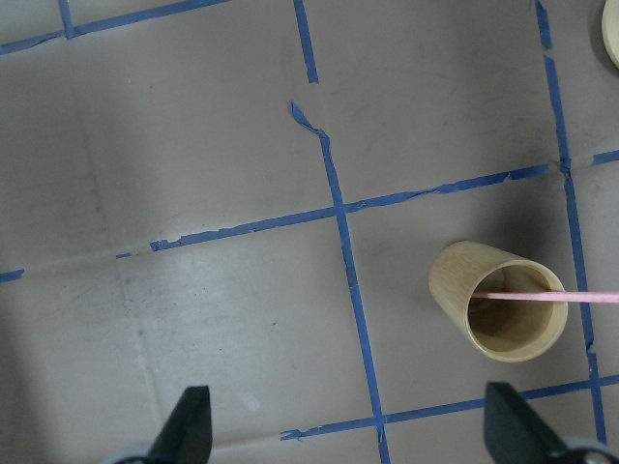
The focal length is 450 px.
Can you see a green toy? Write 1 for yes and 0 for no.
0

Do you see a pale-pink chopstick anywhere? Write 1 for yes and 0 for no.
1

